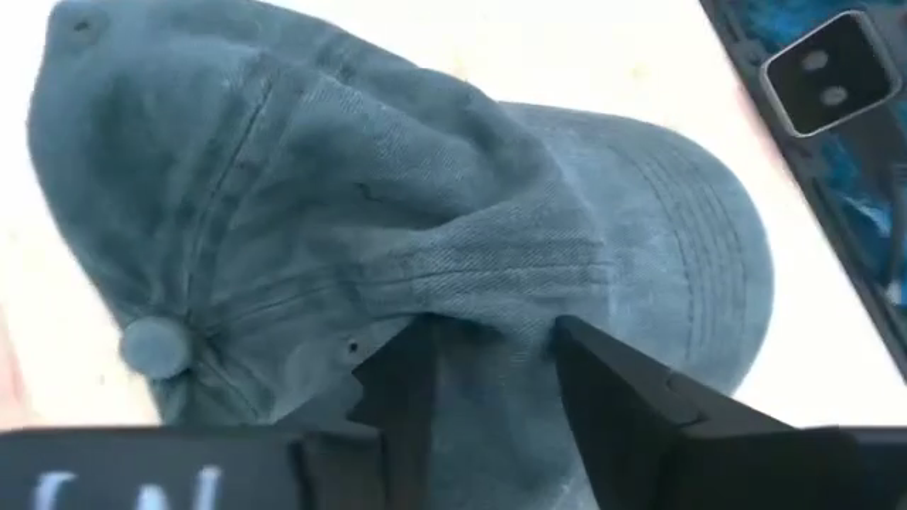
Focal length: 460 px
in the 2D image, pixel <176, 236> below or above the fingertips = Above.
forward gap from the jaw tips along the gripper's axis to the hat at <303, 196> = 1.2 centimeters.
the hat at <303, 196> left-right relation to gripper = Left.
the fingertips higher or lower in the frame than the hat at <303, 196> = Lower.
